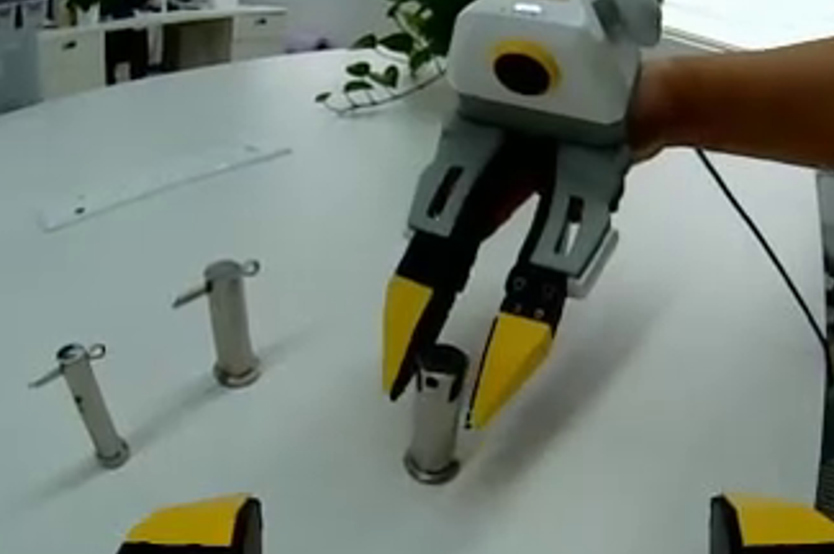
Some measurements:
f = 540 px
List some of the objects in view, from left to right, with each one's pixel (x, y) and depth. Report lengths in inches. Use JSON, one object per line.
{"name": "white desk", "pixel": [70, 60], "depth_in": 78.0}
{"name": "silver metal pin", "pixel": [75, 360], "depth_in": 6.7}
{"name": "silver metal pin", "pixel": [234, 365], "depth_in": 10.2}

